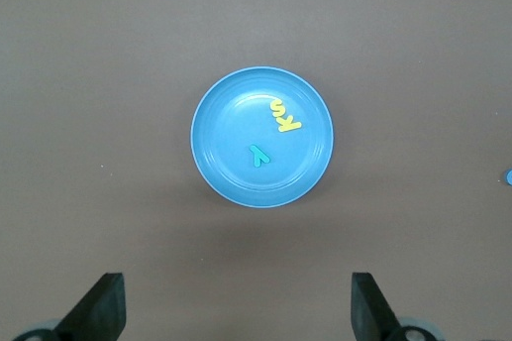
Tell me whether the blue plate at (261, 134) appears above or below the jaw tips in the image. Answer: Above
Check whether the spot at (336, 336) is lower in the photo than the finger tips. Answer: Yep
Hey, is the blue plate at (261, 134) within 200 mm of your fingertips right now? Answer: Nope
